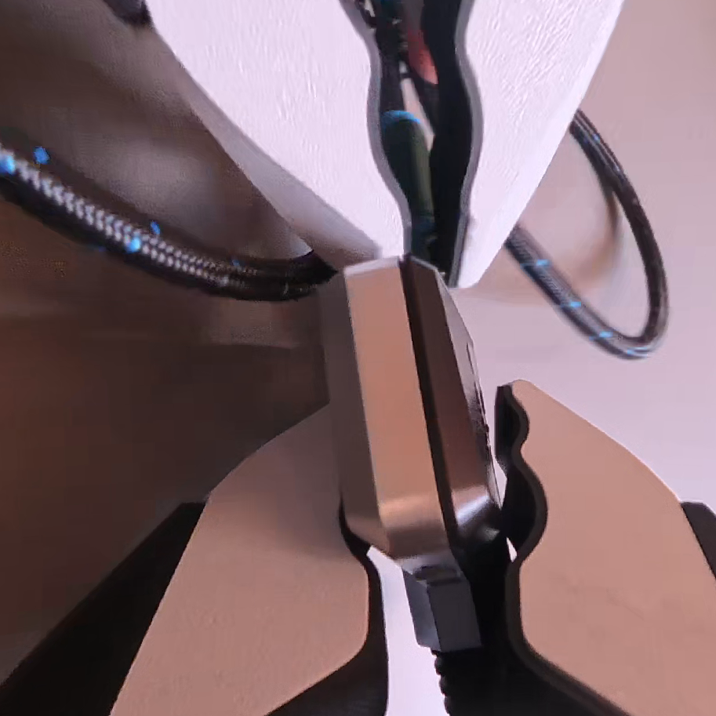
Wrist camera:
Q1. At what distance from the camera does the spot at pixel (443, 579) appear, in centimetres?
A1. 8.7 cm

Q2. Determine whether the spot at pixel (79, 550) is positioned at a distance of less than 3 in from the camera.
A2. No

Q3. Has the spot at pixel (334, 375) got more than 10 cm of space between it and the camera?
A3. No

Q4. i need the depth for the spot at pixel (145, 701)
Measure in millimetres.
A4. 66 mm

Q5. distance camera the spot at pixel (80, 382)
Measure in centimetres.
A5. 14.5 cm

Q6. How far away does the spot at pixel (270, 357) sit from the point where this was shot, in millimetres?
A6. 165 mm

